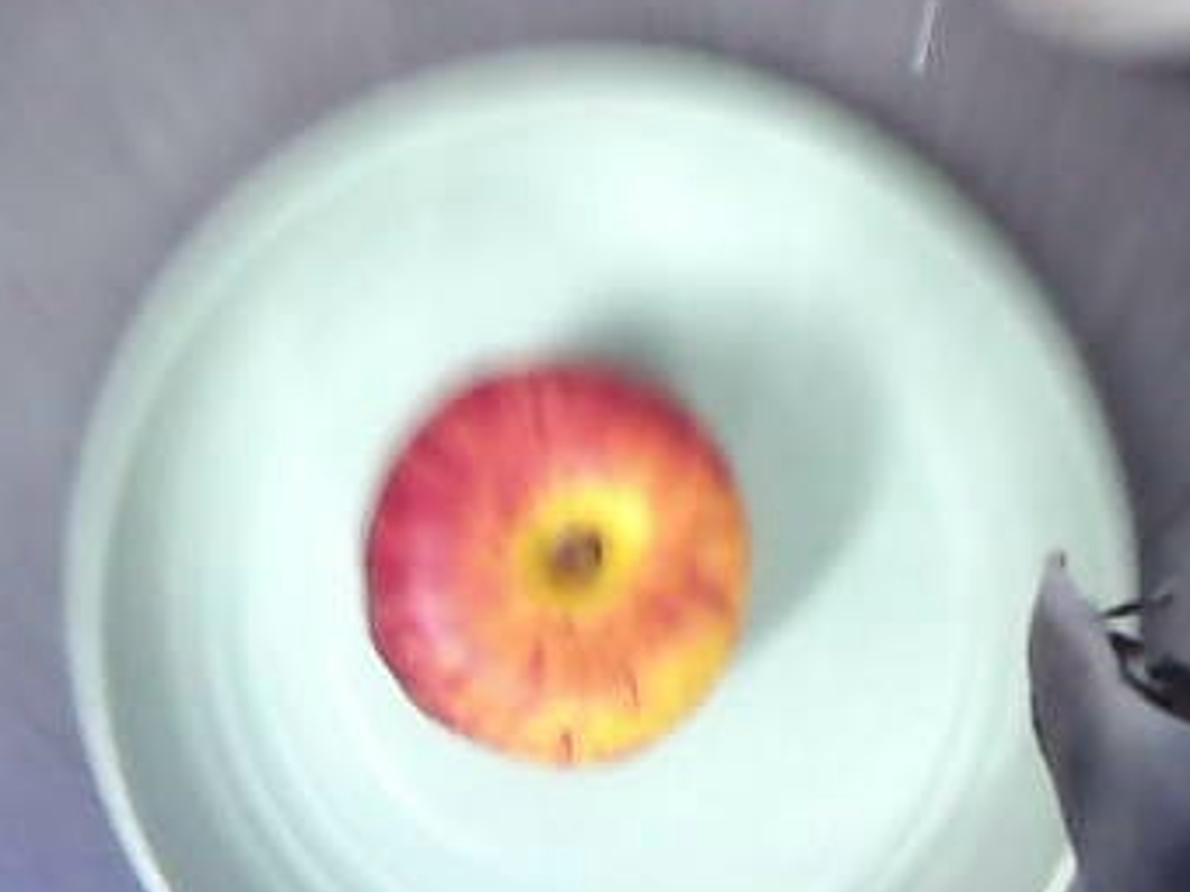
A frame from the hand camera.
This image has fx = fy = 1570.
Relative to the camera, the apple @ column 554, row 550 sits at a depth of 10.2 inches.
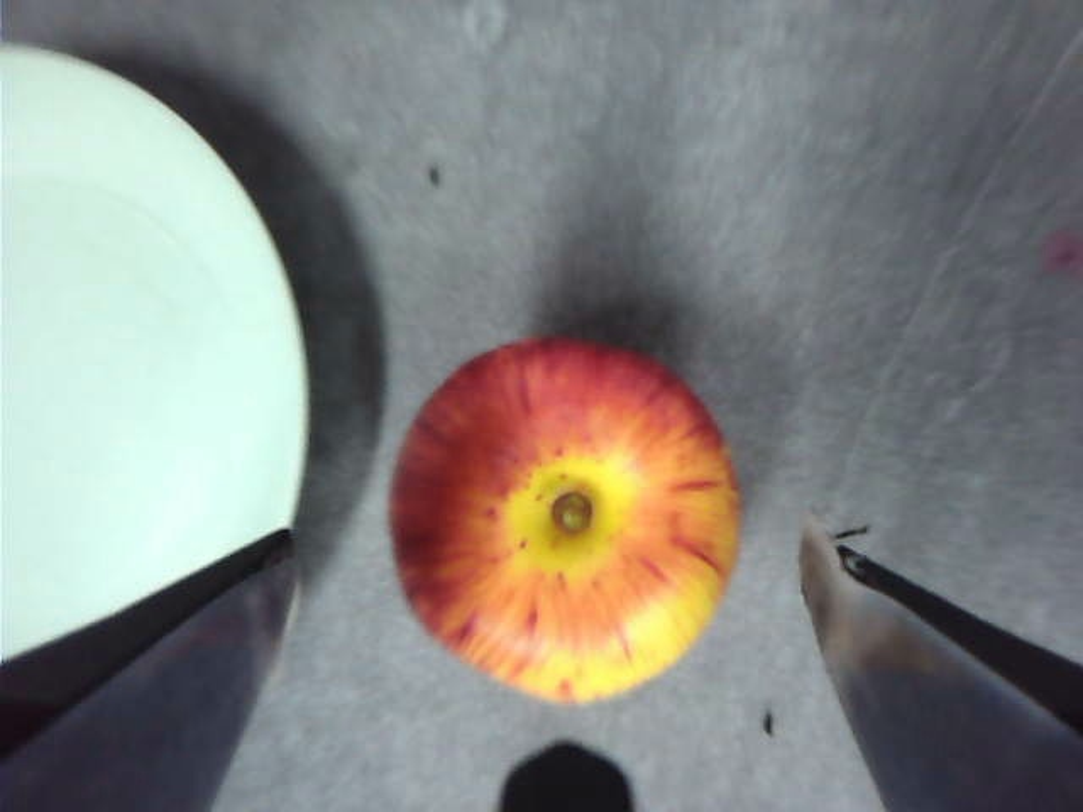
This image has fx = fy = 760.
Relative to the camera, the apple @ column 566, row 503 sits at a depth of 5.5 inches.
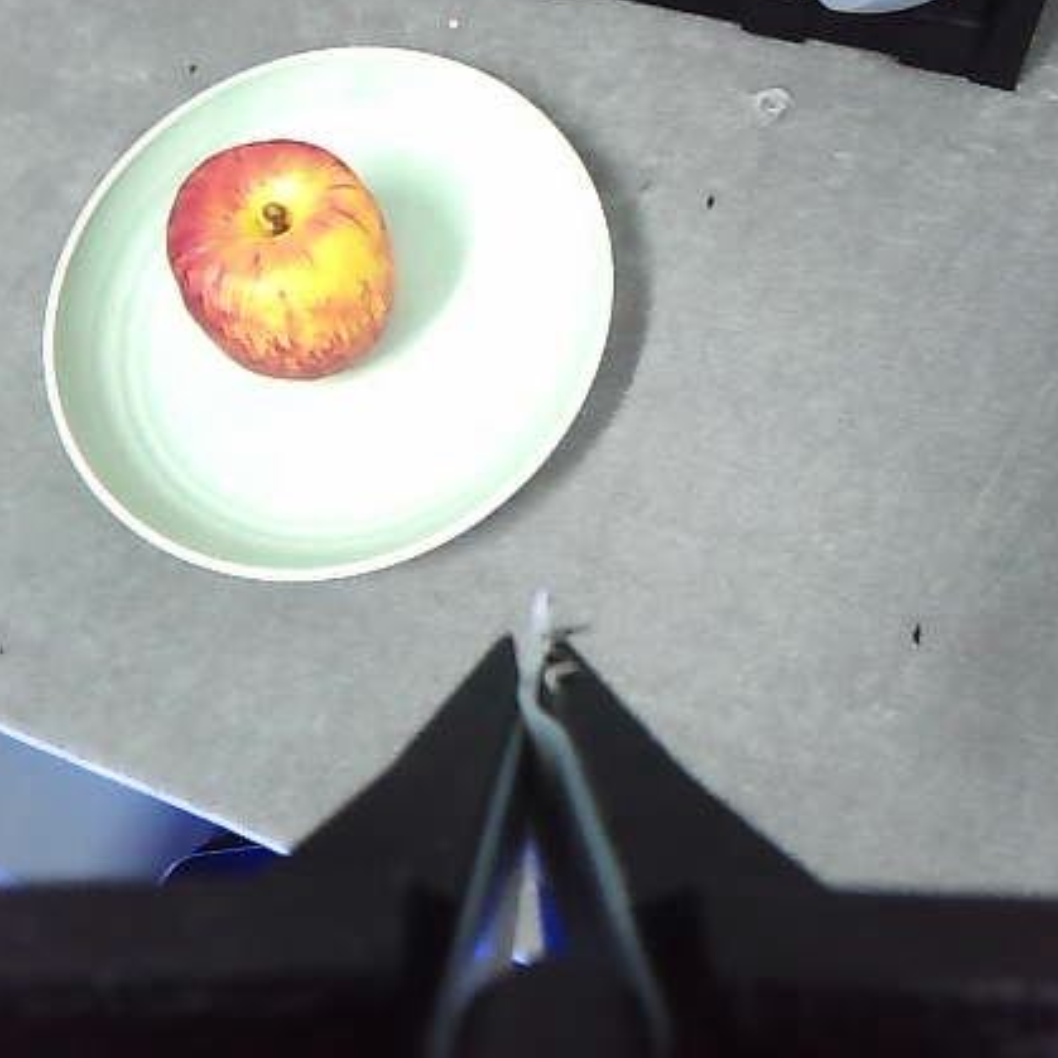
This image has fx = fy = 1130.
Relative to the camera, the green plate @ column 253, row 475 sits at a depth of 15.3 inches.
